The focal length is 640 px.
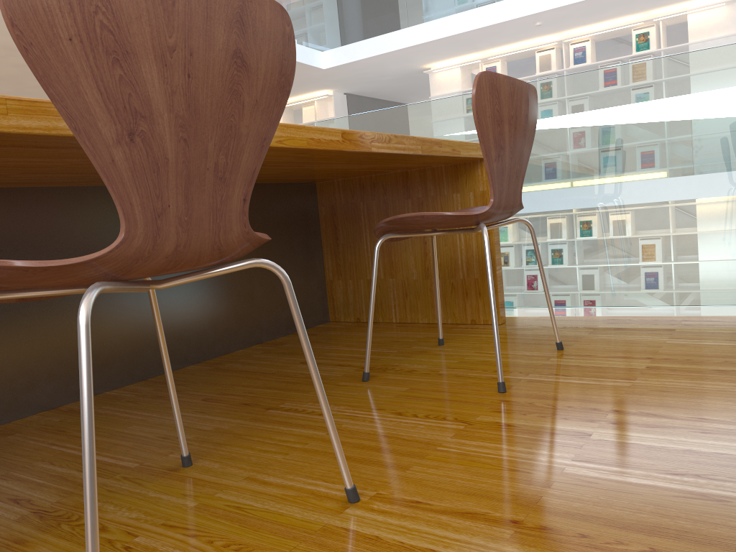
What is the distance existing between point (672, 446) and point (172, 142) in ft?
2.85

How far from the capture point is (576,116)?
2.07 meters

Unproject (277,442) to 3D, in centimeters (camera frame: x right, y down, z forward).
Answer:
(-17, 31, 120)

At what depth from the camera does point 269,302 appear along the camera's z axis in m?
2.27

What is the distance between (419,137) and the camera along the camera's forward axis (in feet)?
5.64

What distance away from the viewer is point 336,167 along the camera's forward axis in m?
1.89

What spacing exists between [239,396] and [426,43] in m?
6.68

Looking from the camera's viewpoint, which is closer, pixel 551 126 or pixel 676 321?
pixel 676 321

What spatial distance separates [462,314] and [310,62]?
21.5ft

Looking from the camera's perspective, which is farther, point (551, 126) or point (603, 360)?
point (551, 126)

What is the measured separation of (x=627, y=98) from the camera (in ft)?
6.52

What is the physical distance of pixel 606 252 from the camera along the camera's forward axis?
6.82 feet

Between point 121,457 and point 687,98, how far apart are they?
5.94ft

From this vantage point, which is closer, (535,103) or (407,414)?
(407,414)

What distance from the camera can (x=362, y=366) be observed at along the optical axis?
5.71ft

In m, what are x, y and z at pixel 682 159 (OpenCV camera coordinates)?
(0.95, -0.35, 1.93)

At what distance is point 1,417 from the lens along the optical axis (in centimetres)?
150

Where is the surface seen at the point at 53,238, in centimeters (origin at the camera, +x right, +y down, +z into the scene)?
(-80, -10, 162)

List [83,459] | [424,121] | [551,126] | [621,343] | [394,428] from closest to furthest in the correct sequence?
1. [83,459]
2. [394,428]
3. [621,343]
4. [551,126]
5. [424,121]

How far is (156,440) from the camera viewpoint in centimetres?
128

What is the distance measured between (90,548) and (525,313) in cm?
700

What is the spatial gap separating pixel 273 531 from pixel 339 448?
140 mm

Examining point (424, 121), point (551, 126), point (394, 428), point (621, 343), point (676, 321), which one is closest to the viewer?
point (394, 428)
